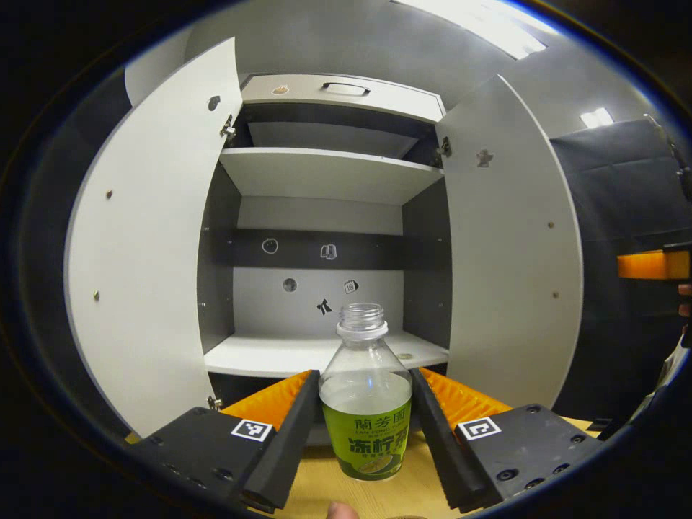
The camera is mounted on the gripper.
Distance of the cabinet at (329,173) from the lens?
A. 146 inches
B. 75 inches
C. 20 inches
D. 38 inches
C. 20 inches

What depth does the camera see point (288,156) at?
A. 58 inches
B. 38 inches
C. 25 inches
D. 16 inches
D. 16 inches

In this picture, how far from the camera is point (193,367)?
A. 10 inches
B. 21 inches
A. 10 inches

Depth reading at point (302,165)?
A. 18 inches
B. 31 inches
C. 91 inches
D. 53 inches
A. 18 inches

